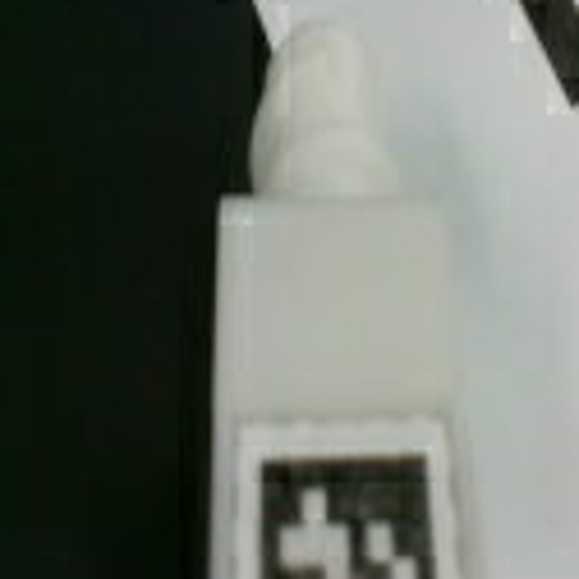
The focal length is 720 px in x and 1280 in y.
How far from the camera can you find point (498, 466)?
118 mm

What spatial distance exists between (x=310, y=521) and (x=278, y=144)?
43 mm

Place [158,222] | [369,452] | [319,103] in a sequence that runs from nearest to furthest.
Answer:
[369,452]
[319,103]
[158,222]

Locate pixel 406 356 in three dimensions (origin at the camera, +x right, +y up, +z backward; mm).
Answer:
(15, -5, -91)

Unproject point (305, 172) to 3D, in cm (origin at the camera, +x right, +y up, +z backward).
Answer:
(0.2, 1.0, -11.0)

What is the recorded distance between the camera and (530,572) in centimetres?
11.2

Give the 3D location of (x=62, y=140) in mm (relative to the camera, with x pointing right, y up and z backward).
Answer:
(-43, 16, -144)

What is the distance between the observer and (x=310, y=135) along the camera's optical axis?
11.3 cm

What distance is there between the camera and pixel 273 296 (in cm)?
9.4

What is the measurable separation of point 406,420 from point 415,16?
8.1 cm

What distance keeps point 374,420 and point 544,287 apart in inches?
2.26

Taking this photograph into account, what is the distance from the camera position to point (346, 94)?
0.386 ft

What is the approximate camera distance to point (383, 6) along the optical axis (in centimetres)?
15.6

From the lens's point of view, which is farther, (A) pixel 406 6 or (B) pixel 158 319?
(A) pixel 406 6

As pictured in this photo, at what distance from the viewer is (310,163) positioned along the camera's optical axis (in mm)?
110

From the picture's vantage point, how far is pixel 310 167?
0.361ft

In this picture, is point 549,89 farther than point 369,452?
Yes

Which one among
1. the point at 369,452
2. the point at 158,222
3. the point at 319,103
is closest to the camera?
the point at 369,452

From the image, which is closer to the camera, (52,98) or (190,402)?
(190,402)

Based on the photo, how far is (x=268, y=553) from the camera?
0.267ft

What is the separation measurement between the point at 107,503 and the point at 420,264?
0.180 ft

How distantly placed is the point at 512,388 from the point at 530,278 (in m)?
0.015
